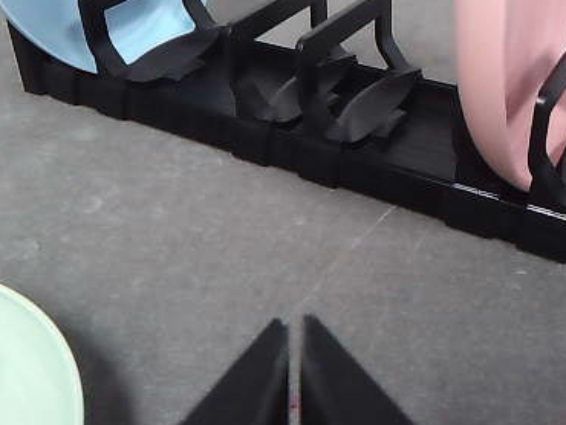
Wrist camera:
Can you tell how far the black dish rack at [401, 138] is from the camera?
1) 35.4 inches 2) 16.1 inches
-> 2) 16.1 inches
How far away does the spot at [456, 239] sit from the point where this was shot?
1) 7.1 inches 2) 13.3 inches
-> 2) 13.3 inches
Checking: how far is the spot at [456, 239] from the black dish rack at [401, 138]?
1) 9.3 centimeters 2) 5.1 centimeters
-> 1) 9.3 centimeters
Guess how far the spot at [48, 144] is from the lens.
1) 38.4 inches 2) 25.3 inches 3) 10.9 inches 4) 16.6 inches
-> 4) 16.6 inches
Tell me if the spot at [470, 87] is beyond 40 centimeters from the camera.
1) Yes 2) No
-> 2) No
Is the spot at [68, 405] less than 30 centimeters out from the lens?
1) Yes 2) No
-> 1) Yes
